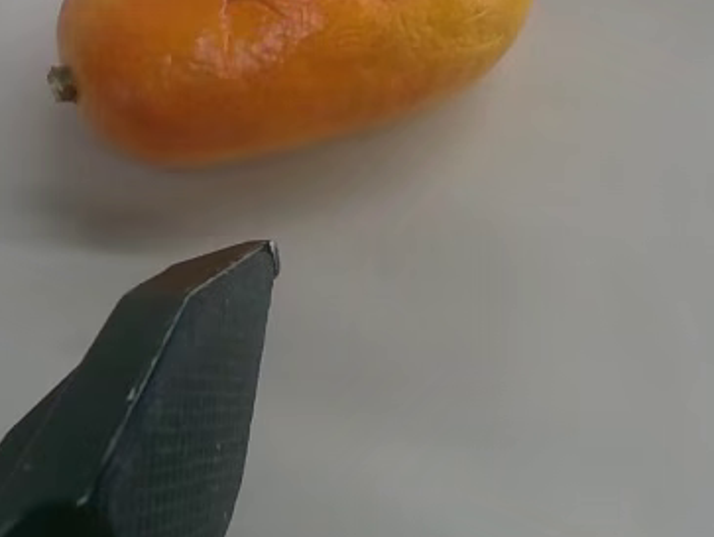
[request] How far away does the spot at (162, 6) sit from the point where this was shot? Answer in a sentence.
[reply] From the lens, the spot at (162, 6) is about 12.6 centimeters away.
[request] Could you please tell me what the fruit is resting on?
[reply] A plain, pale grey surface.
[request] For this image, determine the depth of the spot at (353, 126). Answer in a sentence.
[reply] The spot at (353, 126) has a depth from the camera of 14.9 centimeters.
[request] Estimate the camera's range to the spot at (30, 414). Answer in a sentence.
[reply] The image puts the spot at (30, 414) at a depth of 6.8 centimeters.
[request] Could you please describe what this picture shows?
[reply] An orange-yellow fruit with wrinkled skin and a short stem, possibly a mango, lies on a plain pale grey surface, with a dark gripper finger reaching in from the lower left.
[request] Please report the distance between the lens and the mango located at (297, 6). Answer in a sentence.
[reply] In camera coordinates, the mango located at (297, 6) has a depth of 12.9 centimeters.
